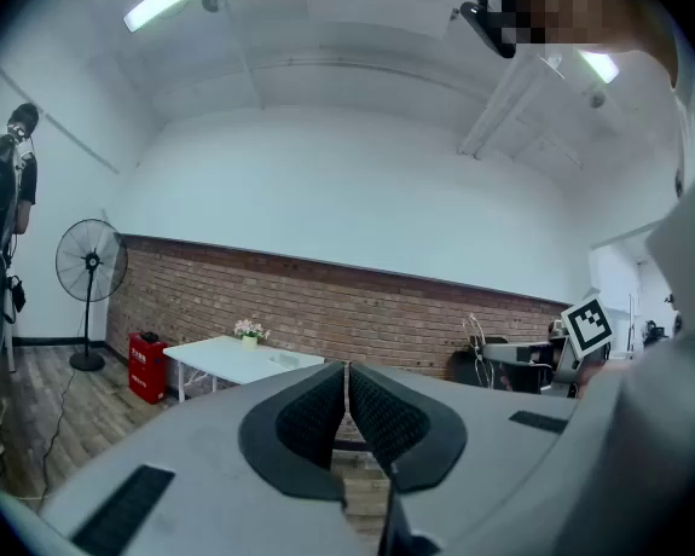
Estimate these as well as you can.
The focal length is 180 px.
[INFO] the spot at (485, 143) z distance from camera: 50.2 inches
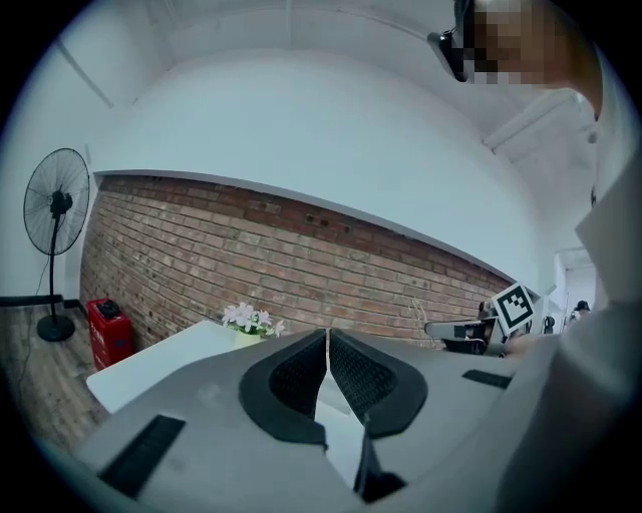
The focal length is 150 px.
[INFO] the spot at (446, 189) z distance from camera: 27.4 inches
